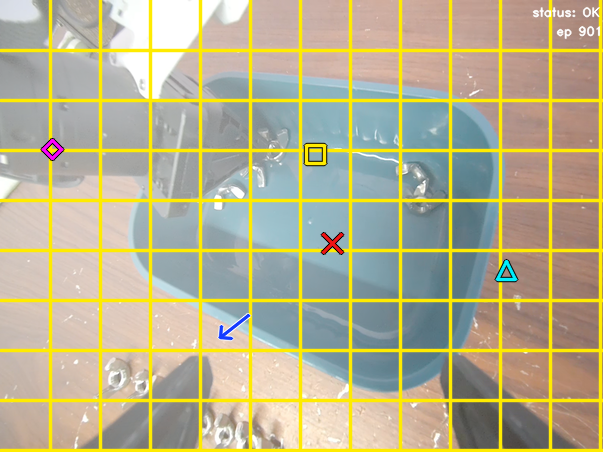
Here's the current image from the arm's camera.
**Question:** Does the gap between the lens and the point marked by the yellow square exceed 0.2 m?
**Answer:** Yes

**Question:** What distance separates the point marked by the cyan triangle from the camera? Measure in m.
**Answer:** 0.17 m

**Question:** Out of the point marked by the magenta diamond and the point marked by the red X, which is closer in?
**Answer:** The point marked by the magenta diamond

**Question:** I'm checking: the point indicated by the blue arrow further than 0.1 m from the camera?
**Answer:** Yes

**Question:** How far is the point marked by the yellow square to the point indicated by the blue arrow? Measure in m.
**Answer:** 0.18 m

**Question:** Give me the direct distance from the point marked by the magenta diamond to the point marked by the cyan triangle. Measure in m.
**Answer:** 0.27 m

